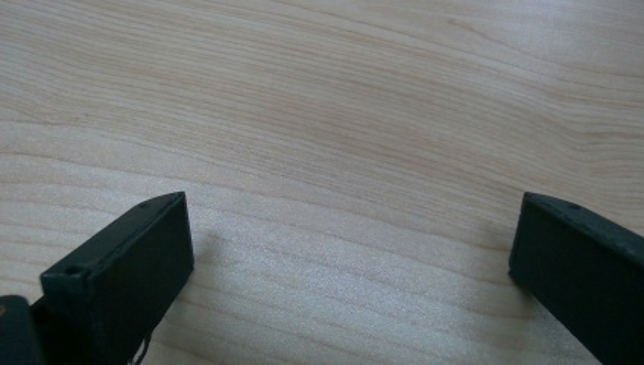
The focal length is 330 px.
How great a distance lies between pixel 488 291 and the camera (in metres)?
0.09

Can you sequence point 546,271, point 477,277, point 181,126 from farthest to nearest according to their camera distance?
point 181,126 → point 477,277 → point 546,271

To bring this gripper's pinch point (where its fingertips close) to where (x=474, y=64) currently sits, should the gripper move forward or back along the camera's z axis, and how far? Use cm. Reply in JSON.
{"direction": "forward", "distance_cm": 1.9}

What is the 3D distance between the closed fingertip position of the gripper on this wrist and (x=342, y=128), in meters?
0.03

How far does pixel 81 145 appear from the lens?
115mm

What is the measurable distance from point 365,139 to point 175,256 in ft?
0.23

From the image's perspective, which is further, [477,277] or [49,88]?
[49,88]

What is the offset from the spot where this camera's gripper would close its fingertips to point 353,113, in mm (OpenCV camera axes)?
(3, -32, 8)

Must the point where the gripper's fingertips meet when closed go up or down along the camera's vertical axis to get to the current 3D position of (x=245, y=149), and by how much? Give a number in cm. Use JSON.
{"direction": "up", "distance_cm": 1.8}

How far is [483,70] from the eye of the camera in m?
0.13

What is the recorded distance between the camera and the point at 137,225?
0.07 m

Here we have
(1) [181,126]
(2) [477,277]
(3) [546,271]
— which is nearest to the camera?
(3) [546,271]

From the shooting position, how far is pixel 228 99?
0.12 meters

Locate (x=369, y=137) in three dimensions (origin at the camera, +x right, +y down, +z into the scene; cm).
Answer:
(1.7, -1.6, 11.6)

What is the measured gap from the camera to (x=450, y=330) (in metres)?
0.09

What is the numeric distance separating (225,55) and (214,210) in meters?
0.07

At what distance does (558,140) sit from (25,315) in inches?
5.77

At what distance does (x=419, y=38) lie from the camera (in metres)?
0.14

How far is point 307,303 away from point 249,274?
19 mm

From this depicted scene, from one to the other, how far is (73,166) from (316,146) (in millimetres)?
83

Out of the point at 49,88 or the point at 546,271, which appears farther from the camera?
the point at 49,88

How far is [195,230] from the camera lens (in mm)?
101

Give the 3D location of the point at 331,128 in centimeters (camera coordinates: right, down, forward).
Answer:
(0.4, -1.9, 11.8)

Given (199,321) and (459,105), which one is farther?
(459,105)

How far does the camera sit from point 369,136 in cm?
11.6

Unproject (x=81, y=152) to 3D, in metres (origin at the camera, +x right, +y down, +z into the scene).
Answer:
(-0.083, -0.010, 0.113)

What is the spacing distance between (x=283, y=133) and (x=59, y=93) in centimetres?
8.9
